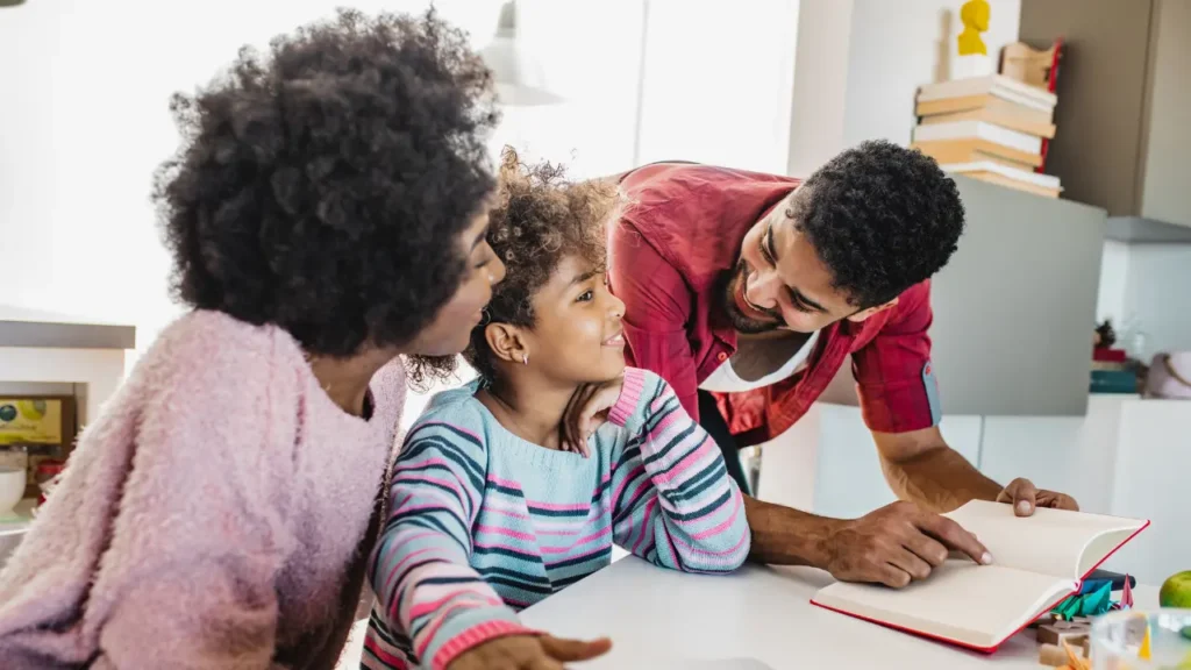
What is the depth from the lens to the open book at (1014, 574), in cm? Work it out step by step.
Edge pixels: (811, 600), (1147, 521)
Physical size across the view ≈ 30.4 cm
Size in the image = √((1147 - 811)² + (600 - 521)²) = 345 px
Focal length ≈ 870 px
Depth = focal length × physical size / size in the image = 870 × 30.4 / 345 = 76.7 cm
